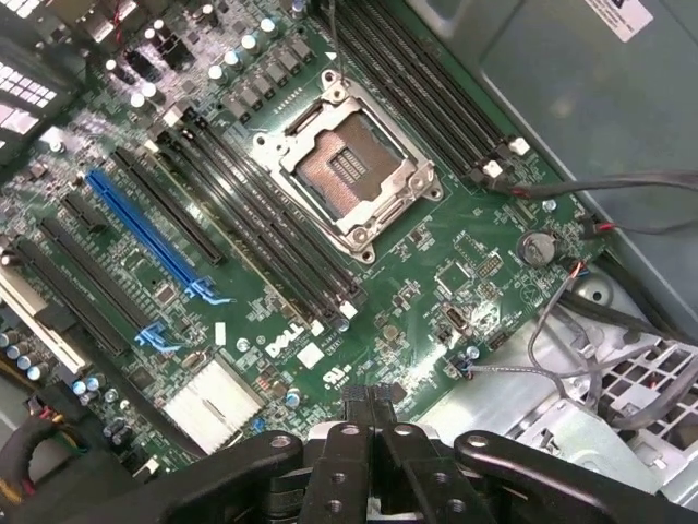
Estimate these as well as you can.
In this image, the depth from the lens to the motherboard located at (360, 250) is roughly 26.0 cm.
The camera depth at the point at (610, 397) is 25.4 cm.
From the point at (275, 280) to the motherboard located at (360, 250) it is 5.4 cm.
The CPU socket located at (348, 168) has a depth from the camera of 25.9 cm.
